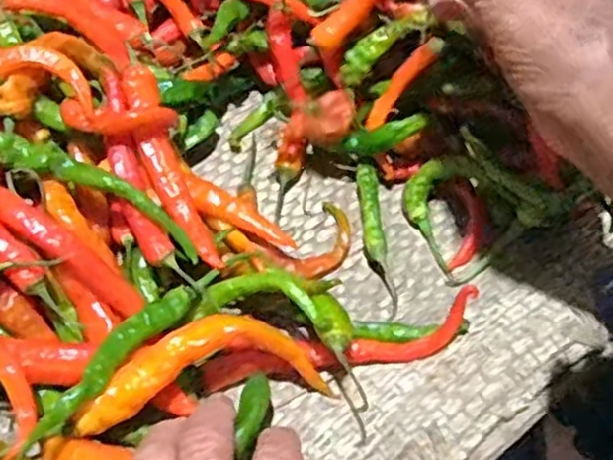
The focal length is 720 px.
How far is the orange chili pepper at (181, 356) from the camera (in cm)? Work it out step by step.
Endpoints: (75, 427), (326, 382)
Real size ≈ 11.3 cm
Apparent size = √((326 - 75)² + (427 - 382)²) = 255 px
Distance from the camera = focal length × real size / apparent size = 720 × 11.3 / 255 = 31.9 cm
